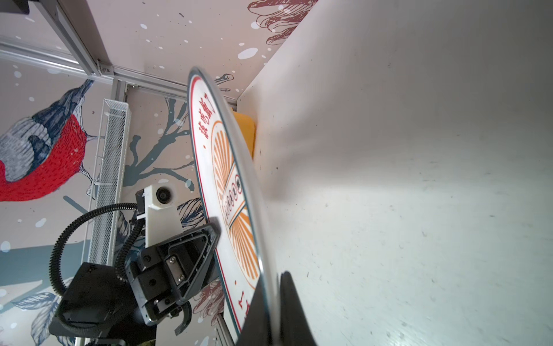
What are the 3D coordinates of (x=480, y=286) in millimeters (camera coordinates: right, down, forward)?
(142, 75, 134)

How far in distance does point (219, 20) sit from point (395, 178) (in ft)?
1.440

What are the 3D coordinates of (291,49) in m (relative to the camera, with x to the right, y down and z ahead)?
(0.033, -0.228, 0.391)

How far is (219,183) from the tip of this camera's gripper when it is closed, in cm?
9.1

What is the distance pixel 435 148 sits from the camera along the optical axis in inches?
6.42

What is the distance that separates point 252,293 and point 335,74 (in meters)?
0.270

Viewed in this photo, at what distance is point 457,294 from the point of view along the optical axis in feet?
0.473

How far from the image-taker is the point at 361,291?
0.213 m

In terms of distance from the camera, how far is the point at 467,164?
14.5cm

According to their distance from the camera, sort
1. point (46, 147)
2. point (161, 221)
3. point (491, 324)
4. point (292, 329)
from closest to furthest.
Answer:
point (292, 329), point (491, 324), point (161, 221), point (46, 147)

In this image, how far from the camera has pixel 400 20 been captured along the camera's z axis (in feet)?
0.650

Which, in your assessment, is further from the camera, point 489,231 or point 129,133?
point 129,133

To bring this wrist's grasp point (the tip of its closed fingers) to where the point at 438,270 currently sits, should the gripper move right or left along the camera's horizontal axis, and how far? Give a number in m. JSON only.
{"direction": "right", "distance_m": 0.132}

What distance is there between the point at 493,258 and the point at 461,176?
54 millimetres

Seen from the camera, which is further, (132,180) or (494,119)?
(132,180)

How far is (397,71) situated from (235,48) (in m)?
0.407

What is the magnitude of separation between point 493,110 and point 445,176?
0.166 feet

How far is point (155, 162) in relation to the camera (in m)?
0.640

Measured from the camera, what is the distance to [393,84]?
20.0 centimetres

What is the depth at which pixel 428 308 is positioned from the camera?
15.9 cm

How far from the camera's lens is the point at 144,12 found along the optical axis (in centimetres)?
40.0

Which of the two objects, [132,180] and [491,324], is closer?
[491,324]

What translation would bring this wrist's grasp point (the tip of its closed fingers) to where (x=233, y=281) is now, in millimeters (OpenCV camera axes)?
(-34, 37, 68)

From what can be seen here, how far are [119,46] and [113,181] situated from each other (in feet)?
1.098

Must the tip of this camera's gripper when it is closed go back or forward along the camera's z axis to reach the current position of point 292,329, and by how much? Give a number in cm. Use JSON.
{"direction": "back", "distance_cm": 3.3}

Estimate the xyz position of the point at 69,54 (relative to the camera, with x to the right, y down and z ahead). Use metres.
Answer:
(-0.560, -0.294, 0.525)

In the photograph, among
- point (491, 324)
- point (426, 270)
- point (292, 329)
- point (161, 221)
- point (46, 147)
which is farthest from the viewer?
point (46, 147)
